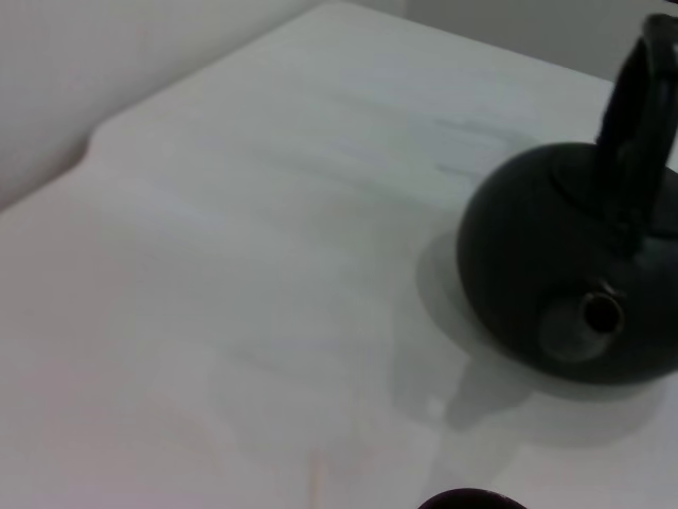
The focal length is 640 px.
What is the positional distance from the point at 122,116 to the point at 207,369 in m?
0.242

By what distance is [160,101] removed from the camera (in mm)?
486

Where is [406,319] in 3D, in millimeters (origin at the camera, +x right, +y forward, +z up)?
(39, 339, -33)

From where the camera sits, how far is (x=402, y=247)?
387mm

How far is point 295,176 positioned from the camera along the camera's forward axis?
1.420 feet

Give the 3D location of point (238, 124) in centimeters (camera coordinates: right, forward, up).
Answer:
(-6.9, 47.7, 9.8)

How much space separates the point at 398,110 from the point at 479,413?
11.82 inches

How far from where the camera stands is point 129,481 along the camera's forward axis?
25.0 centimetres

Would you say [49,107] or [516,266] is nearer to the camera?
[516,266]

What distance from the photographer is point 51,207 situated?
1.229 ft

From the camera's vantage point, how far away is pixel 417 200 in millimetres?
429

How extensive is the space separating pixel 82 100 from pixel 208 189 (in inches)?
4.31

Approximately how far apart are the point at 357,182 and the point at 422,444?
0.677 ft

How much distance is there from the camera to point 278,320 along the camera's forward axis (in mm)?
326

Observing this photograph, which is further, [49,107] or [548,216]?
[49,107]

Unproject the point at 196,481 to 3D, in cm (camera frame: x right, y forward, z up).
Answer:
(-5.3, 25.4, -8.8)

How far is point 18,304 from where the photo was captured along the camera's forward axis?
0.314 m

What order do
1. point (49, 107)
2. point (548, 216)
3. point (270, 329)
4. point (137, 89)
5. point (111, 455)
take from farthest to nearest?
point (137, 89), point (49, 107), point (270, 329), point (548, 216), point (111, 455)

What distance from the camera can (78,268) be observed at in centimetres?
33.8

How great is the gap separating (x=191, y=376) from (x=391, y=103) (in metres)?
0.325

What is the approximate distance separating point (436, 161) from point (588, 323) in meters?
0.264

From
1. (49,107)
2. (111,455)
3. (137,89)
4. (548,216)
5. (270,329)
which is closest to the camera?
(111,455)

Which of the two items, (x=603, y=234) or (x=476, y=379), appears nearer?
(x=603, y=234)
